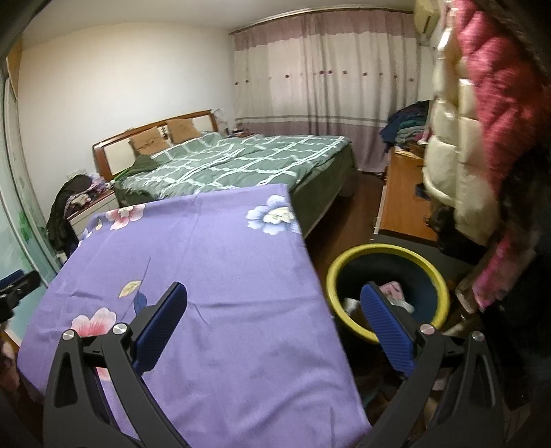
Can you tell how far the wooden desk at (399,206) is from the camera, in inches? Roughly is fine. Depth: 31 inches.
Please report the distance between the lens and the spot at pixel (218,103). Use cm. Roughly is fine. Somewhere near 295 centimeters.
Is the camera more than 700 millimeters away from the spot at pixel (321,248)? Yes
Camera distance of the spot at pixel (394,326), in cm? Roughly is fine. 7 centimeters from the camera.
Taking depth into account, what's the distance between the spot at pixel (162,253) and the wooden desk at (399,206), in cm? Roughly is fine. I get 87 centimeters.
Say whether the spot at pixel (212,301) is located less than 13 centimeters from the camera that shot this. No
